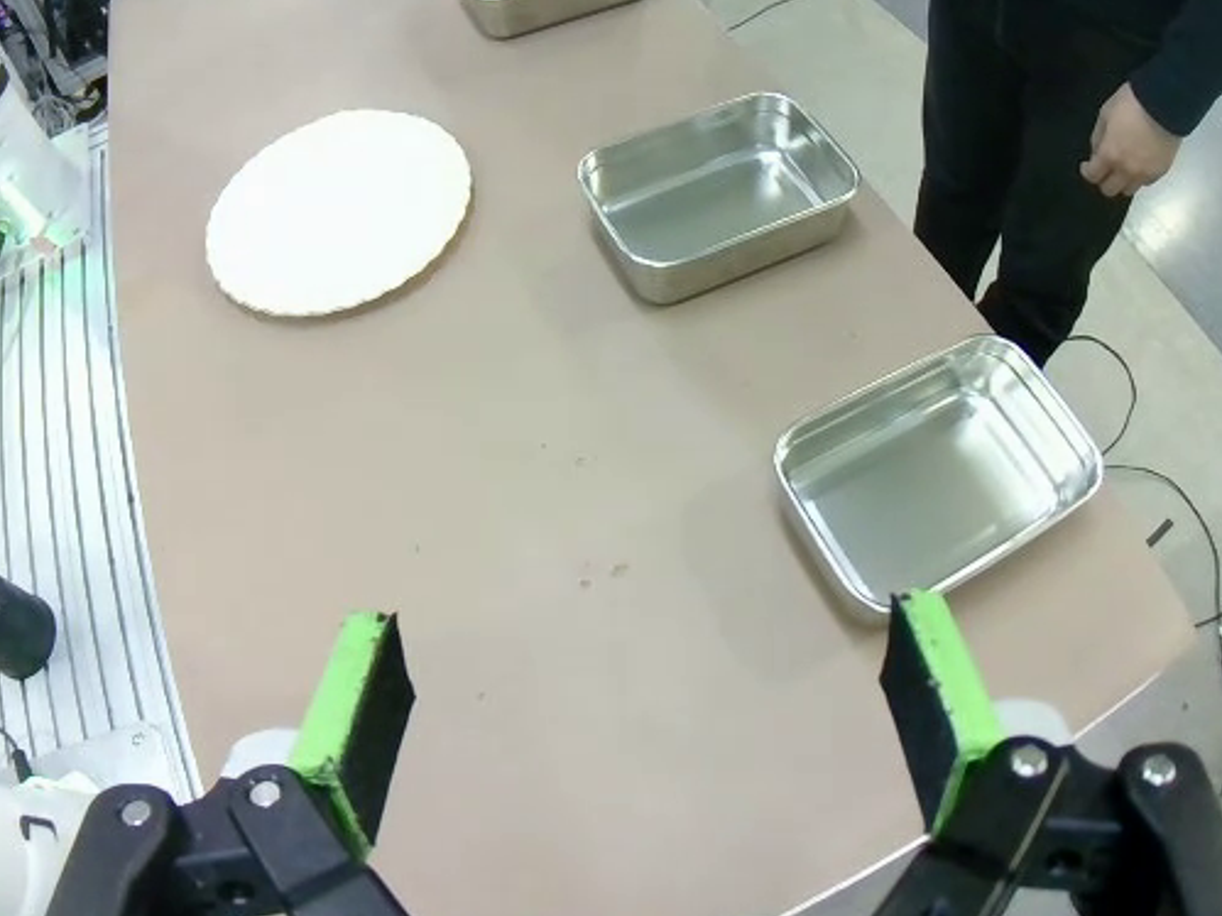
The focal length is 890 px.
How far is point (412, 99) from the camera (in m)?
0.765
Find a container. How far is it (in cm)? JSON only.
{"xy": [735, 189], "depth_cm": 66.6}
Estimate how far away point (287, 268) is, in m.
0.652
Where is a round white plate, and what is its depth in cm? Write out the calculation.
Pixel: (344, 209)
Endpoints: (214, 275), (461, 151)
Size in pixels = sqrt((461 - 214)^2 + (275 - 151)^2) = 276 px
Actual size: about 22.3 cm
Depth = focal length * actual size / size in pixels = 890 * 22.3 / 276 = 71.9 cm
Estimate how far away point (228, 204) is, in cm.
69.3
